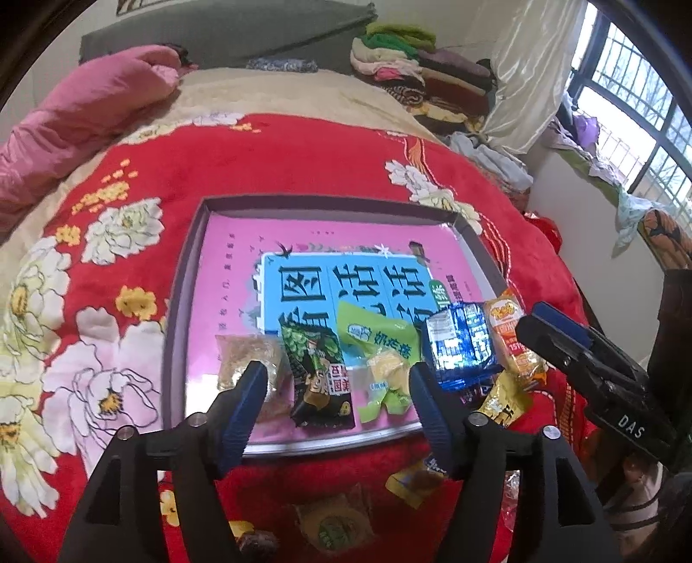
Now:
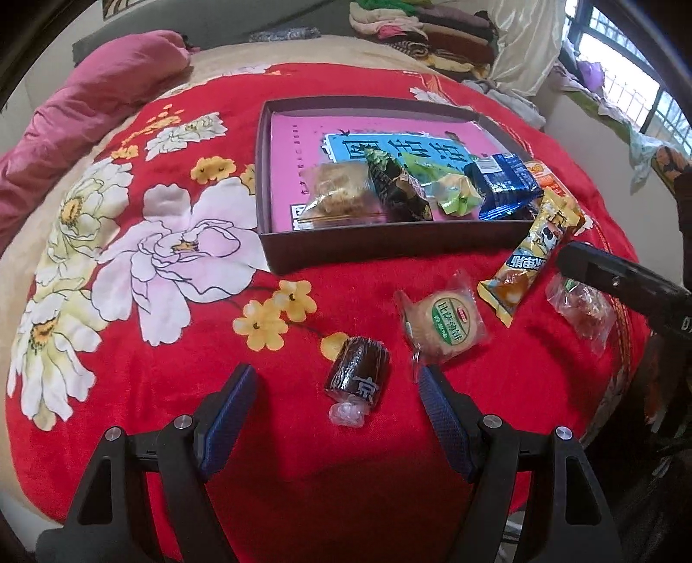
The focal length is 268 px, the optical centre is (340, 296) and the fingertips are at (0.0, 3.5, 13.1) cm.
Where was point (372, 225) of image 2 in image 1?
[267, 450]
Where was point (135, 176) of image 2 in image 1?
[71, 281]
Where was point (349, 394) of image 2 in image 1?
out of view
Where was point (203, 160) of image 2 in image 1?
[126, 291]
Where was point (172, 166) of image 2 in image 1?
[99, 287]
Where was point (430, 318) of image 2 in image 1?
[316, 531]
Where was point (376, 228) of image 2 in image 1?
[270, 454]
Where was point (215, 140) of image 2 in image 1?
[142, 255]
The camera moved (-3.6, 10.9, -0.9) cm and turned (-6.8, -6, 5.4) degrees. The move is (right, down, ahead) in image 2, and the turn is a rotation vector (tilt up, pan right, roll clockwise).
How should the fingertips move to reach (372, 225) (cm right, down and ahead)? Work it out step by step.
In image 1: (267, 450)
Lens distortion: too large to triangulate
Depth by eye ~ 14.0 cm
Right of the camera = (x - centre x) * depth / focal length = (372 - 340) * 14.0 / 268 = 1.7 cm
Down from the camera = (y - centre y) * depth / focal length = (225 - 296) * 14.0 / 268 = -3.7 cm
From the fingertips = (right, down, depth) - fingertips = (1.7, -3.7, 14.0) - (0.0, 3.5, 13.1) = (1.7, -7.2, 0.9) cm
Between the fingers? no
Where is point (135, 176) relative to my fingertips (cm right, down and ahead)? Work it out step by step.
In image 1: (71, 281)
Lens distortion: too large to triangulate
Depth by eye ~ 18.4 cm
Right of the camera ~ -20.1 cm
Down from the camera ~ -11.8 cm
From the fingertips = (right, down, depth) - fingertips = (-20.1, -11.8, 18.4) - (0.0, 3.5, 13.1) = (-20.1, -15.3, 5.3) cm
Between the fingers? no
